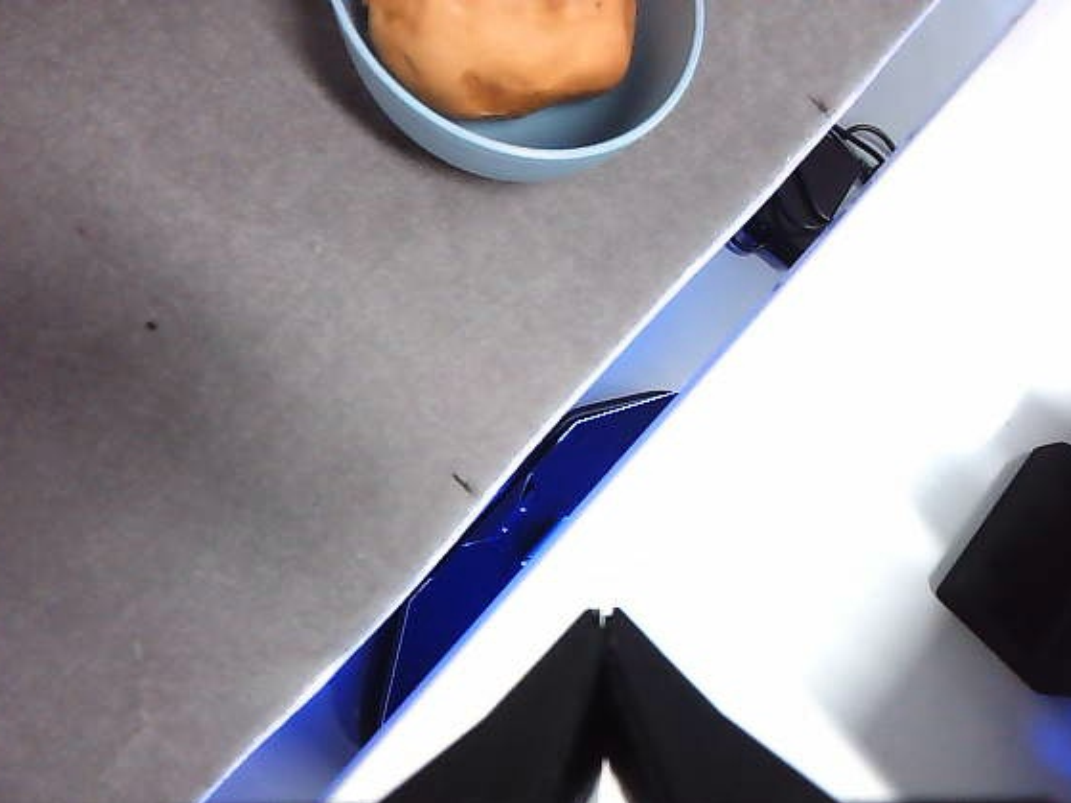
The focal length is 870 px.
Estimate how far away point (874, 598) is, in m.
0.332
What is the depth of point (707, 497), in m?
0.319
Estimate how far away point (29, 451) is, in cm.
25.7
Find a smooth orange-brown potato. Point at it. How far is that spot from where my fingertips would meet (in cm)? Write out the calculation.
Where the fingertips would meet: pixel (609, 670), depth ≈ 12.3 cm
Smooth orange-brown potato: pixel (479, 58), depth ≈ 26.8 cm
Forward = object depth − fingertip depth = 26.8 − 12.3 = 14.5 cm
Right of the fingertips ≈ -3.9 cm
Down from the fingertips ≈ -15.3 cm
Total distance = √(forward² + right² + down²) = √(14.5² + (-3.9)² + (-15.3)²) = 21.4 cm
